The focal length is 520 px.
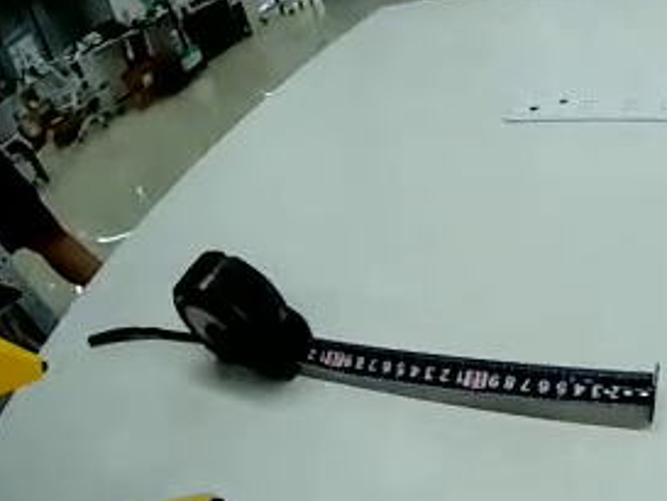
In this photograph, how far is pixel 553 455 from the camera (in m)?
0.24

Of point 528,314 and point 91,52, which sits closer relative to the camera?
point 528,314

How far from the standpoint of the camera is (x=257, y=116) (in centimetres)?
80.3

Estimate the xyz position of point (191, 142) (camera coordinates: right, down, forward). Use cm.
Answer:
(-95.5, -68.2, 326.6)

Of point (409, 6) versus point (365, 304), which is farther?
point (409, 6)

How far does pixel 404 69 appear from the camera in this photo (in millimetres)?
737

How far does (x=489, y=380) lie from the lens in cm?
28.0

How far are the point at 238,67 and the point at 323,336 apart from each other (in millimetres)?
4317

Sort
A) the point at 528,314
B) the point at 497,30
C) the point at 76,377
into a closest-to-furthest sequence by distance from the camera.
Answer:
the point at 528,314, the point at 76,377, the point at 497,30

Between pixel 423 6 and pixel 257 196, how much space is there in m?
0.69

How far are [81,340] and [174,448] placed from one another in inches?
9.12

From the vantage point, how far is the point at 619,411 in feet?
0.76

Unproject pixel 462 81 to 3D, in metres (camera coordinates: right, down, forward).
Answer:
(0.160, -0.221, 0.635)

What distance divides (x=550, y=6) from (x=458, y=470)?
0.83 metres

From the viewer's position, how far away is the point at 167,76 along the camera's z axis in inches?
180.70

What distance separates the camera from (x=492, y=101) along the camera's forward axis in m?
0.56

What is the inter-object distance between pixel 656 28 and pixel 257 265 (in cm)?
63.9

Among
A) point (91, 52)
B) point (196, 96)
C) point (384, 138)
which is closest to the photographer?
point (384, 138)

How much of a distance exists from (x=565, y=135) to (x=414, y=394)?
0.31 meters

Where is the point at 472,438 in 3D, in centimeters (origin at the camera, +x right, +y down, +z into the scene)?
(7.4, 10.6, 26.9)

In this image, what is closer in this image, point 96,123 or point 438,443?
point 438,443

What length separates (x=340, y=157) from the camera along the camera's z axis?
1.912ft

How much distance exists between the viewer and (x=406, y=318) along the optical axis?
358 mm
